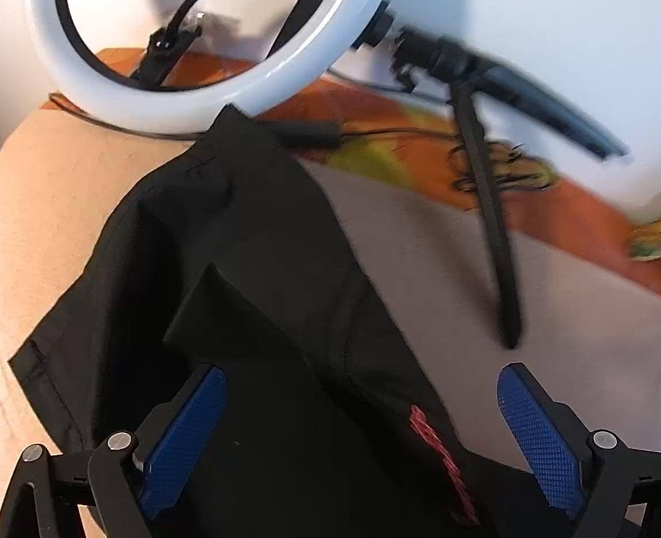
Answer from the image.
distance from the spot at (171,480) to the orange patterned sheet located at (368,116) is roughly 10.0 inches
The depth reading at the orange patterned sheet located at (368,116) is 9.8 inches.
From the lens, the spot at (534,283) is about 8.3 inches away.
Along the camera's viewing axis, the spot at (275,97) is 8.0 inches out.
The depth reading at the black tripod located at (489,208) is 7.4 inches.
